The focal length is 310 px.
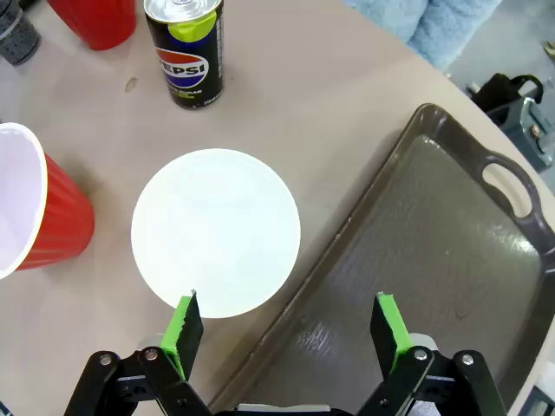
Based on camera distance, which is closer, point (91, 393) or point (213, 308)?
point (91, 393)

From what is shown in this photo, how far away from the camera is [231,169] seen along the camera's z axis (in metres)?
0.208

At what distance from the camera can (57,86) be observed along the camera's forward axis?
25.0cm

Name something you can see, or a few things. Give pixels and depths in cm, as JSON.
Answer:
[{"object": "bowl", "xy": [215, 232], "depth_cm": 20.2}]

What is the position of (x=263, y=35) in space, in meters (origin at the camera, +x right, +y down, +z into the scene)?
(-0.019, -0.182, 0.285)

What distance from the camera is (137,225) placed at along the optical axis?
0.629ft

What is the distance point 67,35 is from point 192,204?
28.2 cm

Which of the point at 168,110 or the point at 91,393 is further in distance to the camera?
the point at 168,110

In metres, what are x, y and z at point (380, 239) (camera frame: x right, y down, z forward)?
(0.084, 0.021, 0.261)

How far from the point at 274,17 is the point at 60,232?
28.7 centimetres

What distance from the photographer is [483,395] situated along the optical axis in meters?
0.068

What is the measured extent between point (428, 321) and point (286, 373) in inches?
5.33

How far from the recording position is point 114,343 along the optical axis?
0.222 meters

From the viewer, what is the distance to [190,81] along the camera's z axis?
0.711 feet

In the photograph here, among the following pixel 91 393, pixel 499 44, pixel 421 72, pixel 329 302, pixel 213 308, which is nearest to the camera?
pixel 91 393

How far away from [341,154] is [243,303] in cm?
15.5

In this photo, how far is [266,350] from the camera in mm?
231

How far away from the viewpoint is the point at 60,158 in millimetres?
239
